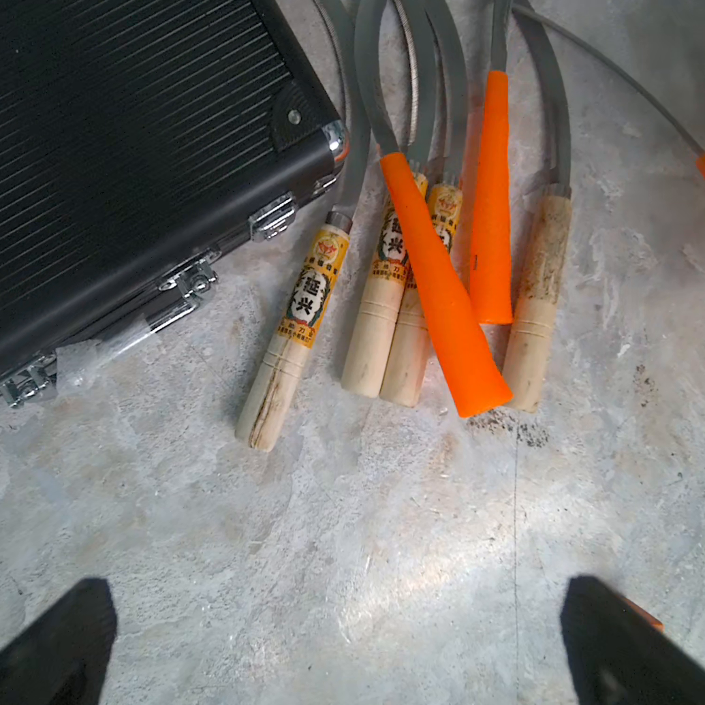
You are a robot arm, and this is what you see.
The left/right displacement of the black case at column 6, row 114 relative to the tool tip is 14.7 centimetres to the left.
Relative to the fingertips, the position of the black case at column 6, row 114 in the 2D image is higher.
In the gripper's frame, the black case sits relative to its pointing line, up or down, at 7.8 centimetres up.
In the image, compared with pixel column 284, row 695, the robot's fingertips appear higher.
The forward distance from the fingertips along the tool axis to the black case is 16.1 centimetres.
